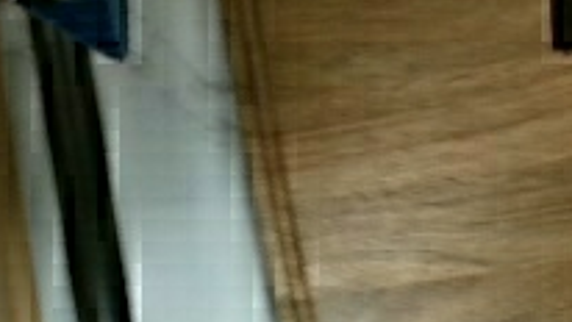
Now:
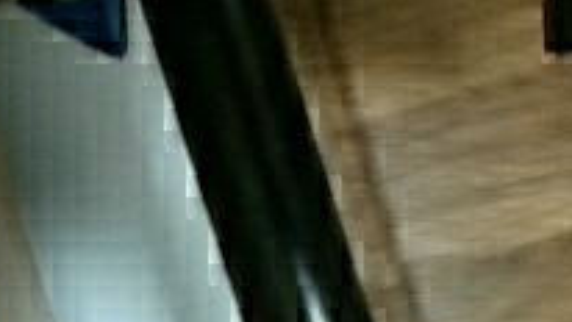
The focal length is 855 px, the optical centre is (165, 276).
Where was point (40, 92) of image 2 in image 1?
[115, 167]
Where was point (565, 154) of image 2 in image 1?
[412, 238]
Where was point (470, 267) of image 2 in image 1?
[347, 297]
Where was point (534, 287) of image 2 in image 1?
[384, 314]
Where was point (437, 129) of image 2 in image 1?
[338, 214]
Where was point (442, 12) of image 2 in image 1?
[349, 148]
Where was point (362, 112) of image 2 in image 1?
[295, 199]
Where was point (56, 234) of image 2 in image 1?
hidden
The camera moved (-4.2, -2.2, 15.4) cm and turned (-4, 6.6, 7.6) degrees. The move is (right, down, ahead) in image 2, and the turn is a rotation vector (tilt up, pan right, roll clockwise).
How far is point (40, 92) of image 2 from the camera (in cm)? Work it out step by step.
In image 1: (115, 167)
Lens distortion: small
Corrected for the turn = (115, 167) rotated by (4, -6.6, -7.6) degrees = (-4, 118)
Shift in x = -4 − 40 = -44 px
Pixels from centre = -4 − 165 = -169 px
Depth = (focal length × move right − pixels from centre × move ahead) / shift = (855 × (-4.2) − (-169) × 15.4) / (-44) = (-3591 − (-2602.6)) / (-44) = -988.4 / (-44) = 22.5 cm
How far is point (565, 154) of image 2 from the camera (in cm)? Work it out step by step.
In image 1: (412, 238)
Lens distortion: small
Corrected for the turn = (412, 238) rotated by (4, -6.6, -7.6) degrees = (299, 154)
Shift in x = 299 − 565 = -266 px
Pixels from centre = 299 − 165 = 134 px
Depth = (focal length × move right − pixels from centre × move ahead) / shift = (855 × (-4.2) − 134 × 15.4) / (-266) = (-3591 − 2063.6) / (-266) = -5654.6 / (-266) = 21.3 cm
